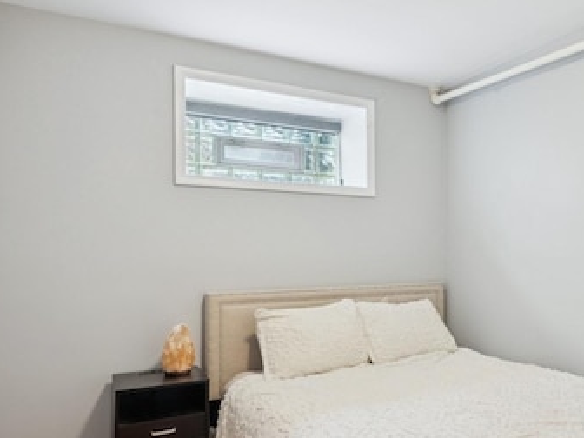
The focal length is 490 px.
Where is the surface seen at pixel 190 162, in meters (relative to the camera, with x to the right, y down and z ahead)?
(-0.59, -0.33, 3.19)

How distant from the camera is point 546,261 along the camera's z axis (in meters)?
2.76

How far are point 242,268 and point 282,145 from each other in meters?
0.95

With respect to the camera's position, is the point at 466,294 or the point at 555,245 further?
the point at 466,294

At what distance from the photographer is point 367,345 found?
2.82m

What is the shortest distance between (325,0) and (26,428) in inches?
101

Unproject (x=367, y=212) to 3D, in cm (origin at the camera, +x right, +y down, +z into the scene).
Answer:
(54, -4, 340)

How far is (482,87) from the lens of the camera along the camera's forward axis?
129 inches

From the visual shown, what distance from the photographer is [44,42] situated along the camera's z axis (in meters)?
2.79

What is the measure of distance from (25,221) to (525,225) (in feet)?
9.04

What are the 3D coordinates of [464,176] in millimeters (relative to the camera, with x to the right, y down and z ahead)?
(1264, -307, 3477)

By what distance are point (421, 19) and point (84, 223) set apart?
204 cm

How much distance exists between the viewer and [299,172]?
352 centimetres

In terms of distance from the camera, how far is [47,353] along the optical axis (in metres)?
2.66

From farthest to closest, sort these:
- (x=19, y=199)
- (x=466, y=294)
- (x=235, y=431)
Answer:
(x=466, y=294)
(x=19, y=199)
(x=235, y=431)

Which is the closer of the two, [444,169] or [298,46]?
[298,46]

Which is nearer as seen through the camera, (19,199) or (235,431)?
(235,431)

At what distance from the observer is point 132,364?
2.78m

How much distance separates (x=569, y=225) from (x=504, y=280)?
1.94 feet

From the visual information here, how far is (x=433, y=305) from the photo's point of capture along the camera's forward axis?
343cm

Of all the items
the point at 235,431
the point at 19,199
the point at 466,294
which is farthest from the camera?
the point at 466,294

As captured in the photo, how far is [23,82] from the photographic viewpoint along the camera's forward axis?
2.73 metres

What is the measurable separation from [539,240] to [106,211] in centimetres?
246
